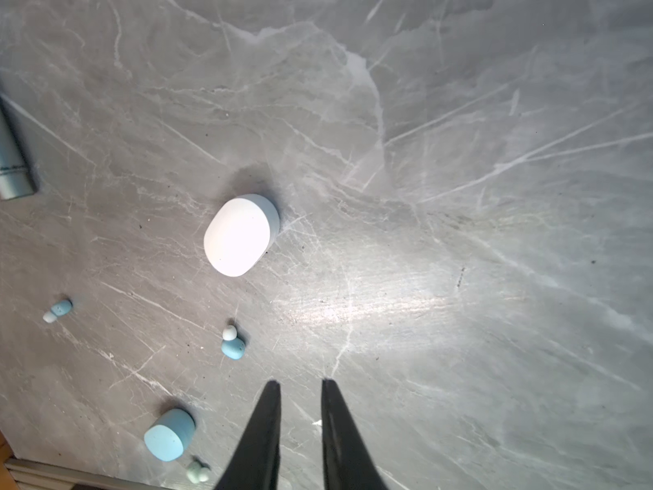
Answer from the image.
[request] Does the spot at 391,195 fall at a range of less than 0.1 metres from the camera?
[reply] no
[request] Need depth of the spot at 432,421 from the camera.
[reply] 22.2 centimetres
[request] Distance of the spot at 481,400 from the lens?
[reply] 20.7 centimetres
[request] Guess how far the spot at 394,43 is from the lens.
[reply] 15.0 centimetres
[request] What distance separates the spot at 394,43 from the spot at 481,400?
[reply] 22.3 centimetres
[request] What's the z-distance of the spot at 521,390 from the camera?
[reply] 19.8 centimetres
